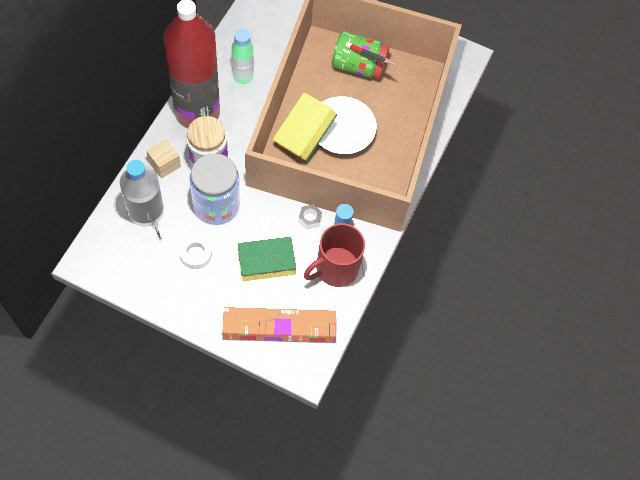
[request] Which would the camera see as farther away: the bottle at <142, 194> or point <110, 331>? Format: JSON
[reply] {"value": "point <110, 331>"}
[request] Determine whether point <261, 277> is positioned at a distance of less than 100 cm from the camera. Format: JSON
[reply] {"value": false}
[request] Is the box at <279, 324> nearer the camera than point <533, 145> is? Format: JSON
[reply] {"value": true}
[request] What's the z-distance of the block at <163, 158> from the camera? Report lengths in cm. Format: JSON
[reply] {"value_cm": 167}
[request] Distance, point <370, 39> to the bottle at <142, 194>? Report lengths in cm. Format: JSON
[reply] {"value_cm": 55}
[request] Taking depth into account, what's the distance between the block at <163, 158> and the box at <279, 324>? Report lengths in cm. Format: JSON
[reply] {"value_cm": 38}
